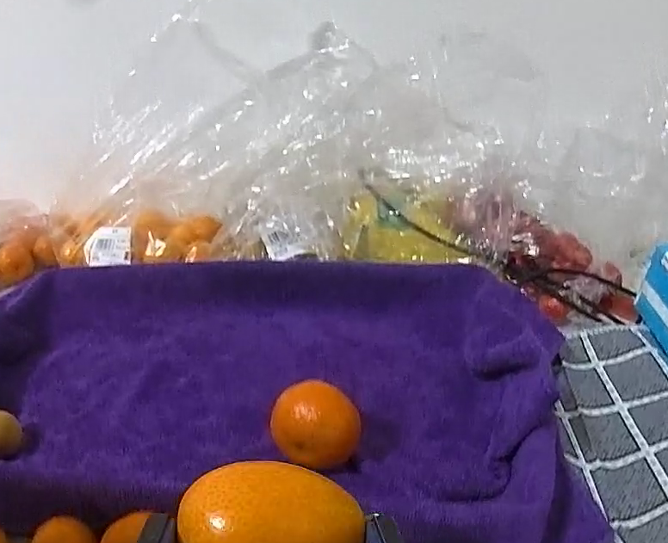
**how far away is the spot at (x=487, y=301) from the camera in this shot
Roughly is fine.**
13 inches

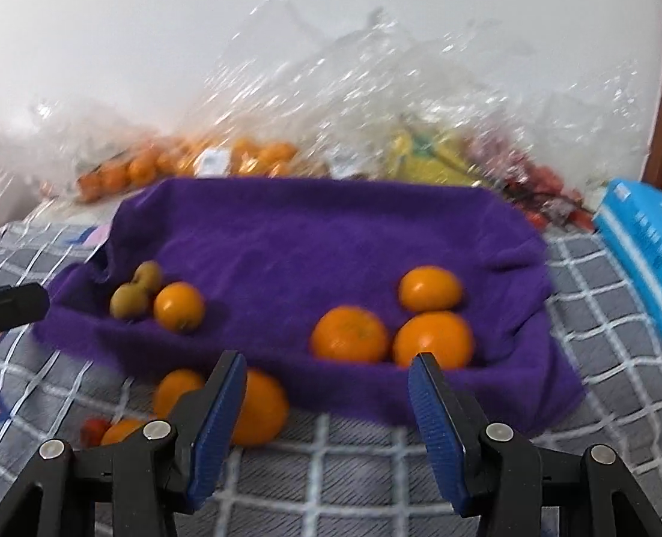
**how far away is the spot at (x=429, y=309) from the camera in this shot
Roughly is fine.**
9 inches

